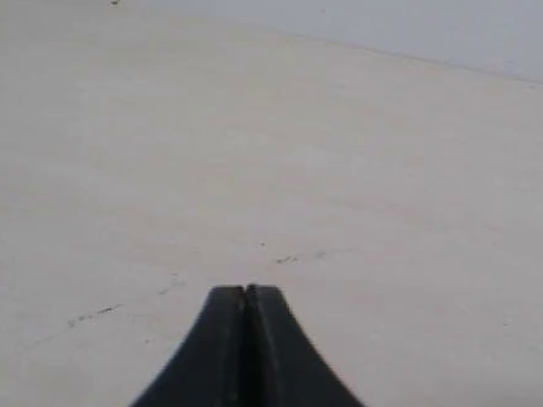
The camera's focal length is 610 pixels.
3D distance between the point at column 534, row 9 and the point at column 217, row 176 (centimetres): 37.8
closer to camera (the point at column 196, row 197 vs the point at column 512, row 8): point at column 196, row 197
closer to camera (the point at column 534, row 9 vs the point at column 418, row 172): point at column 418, row 172
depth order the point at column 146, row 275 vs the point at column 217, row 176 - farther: point at column 217, row 176
